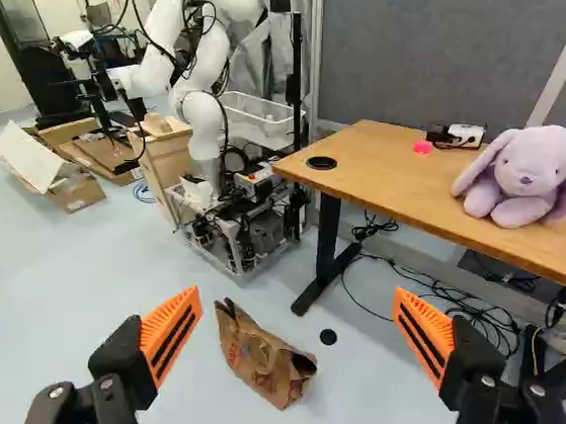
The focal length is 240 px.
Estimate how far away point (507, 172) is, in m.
0.42
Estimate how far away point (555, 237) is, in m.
0.45
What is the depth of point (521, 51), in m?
0.66
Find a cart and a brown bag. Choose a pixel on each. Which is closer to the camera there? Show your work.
Cart: at (235, 236), depth ≈ 99.1 cm
Brown bag: at (261, 357), depth ≈ 76.0 cm
Depths: 76.0 < 99.1
Closer: brown bag
